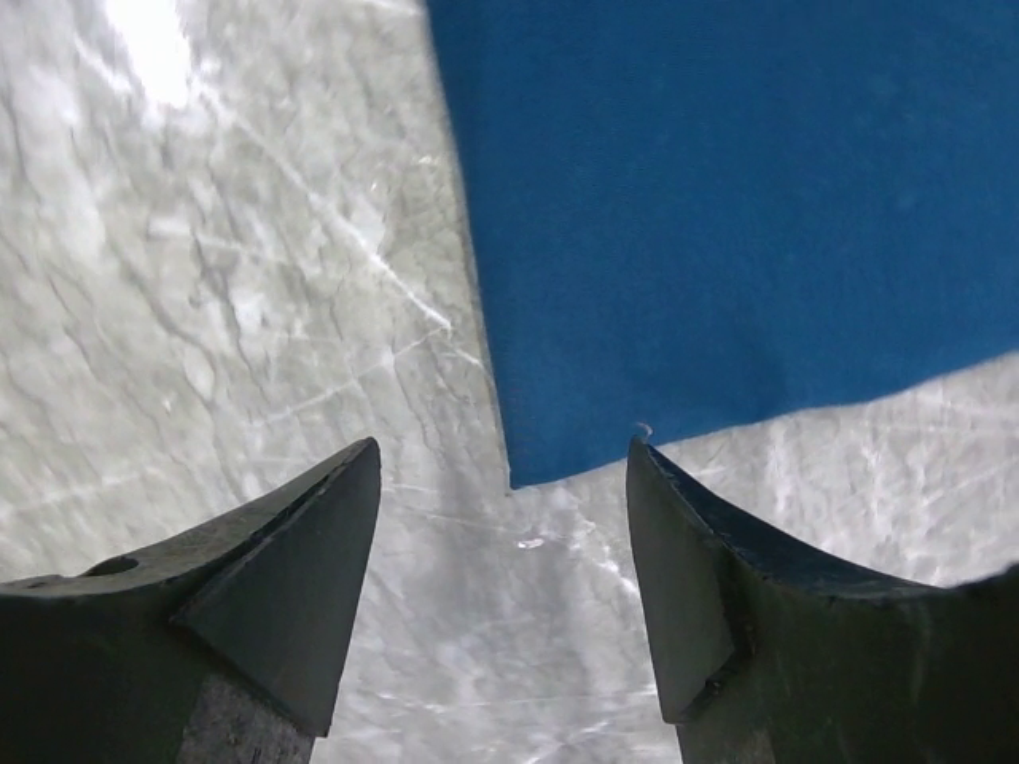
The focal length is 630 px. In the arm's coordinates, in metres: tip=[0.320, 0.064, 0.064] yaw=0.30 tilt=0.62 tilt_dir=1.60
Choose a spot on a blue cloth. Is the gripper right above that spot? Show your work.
Blue cloth: at (744, 206)
Spot straight below the gripper: (476, 388)
Offset right in the picture ≈ 0.085 m
Offset up in the picture ≈ 0.056 m
Picture right, in the arm's axes = (cos(yaw), sin(yaw)) = (cos(0.30), sin(0.30)) = (0.955, 0.296)
Picture up, in the arm's axes = (-sin(yaw), cos(yaw)) = (-0.296, 0.955)
Move = offset right × picture right + offset up × picture up = 0.085 × (0.955, 0.296) + 0.056 × (-0.296, 0.955) = (0.065, 0.079) m
New position = tip + move = (0.320, 0.064) + (0.065, 0.079) = (0.385, 0.143) m
Length of the move = √(0.065² + 0.079²) = 0.102 m
Lined up (within 0.02 m)? 0.102 ≥ 0.02, so no
